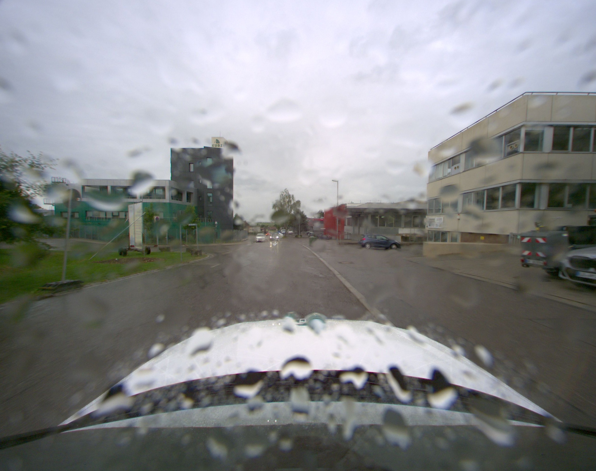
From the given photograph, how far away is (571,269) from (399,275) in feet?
13.0

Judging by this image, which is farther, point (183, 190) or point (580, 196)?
point (183, 190)

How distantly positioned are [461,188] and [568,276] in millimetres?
14817

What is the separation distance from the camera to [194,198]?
51.3 m

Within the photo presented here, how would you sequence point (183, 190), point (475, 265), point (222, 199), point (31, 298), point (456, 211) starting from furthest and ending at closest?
point (222, 199) > point (183, 190) > point (456, 211) > point (475, 265) > point (31, 298)

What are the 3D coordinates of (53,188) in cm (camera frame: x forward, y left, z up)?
(738, 825, 149)

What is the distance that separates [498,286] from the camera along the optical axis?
5.87 meters

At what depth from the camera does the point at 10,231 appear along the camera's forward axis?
655 cm

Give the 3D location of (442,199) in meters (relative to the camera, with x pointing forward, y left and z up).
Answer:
(20.67, -12.98, 3.14)

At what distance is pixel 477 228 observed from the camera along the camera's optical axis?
16273 millimetres

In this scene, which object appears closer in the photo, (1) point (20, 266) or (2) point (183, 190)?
(1) point (20, 266)

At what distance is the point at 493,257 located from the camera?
11216 millimetres

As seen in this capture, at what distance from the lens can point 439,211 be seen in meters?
23.1

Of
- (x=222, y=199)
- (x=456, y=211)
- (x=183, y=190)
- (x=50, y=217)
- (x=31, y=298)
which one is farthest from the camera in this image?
(x=222, y=199)

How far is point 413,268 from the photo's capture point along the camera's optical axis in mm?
9021

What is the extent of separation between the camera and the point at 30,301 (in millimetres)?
5432

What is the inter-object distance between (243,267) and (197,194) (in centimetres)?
4839

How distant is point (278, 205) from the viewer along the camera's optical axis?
63.5m

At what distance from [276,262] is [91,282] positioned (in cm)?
745

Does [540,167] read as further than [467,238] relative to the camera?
No

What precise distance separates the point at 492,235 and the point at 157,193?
88.2ft

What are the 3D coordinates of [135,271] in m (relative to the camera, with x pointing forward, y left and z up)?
(9.39, 7.04, -1.54)

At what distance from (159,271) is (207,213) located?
4559 centimetres
